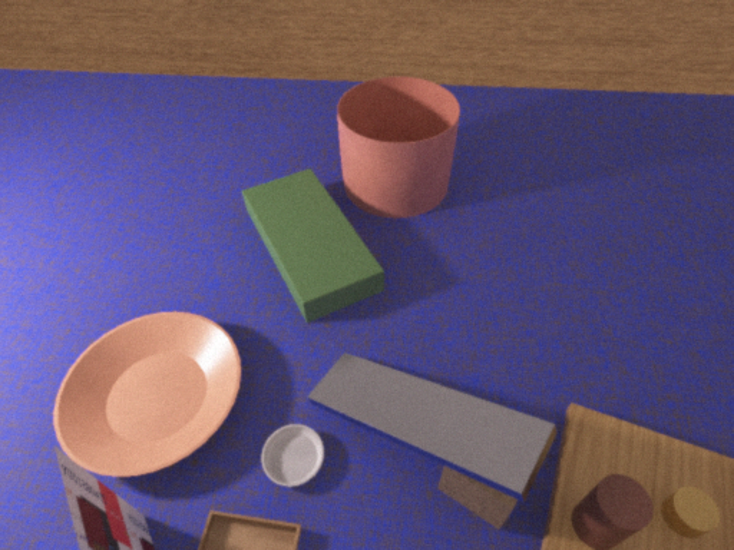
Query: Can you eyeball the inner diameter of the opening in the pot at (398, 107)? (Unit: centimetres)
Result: 13.5
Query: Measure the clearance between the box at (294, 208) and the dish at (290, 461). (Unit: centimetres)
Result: 11.1
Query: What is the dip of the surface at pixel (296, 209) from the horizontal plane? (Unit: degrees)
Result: 0
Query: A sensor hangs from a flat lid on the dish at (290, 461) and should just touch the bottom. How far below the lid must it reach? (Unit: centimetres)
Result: 0.7
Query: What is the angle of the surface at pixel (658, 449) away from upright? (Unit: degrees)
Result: 90
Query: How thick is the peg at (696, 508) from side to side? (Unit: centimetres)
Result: 3.0
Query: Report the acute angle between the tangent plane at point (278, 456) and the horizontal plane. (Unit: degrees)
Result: 1
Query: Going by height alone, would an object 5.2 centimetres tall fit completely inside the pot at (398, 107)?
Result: yes
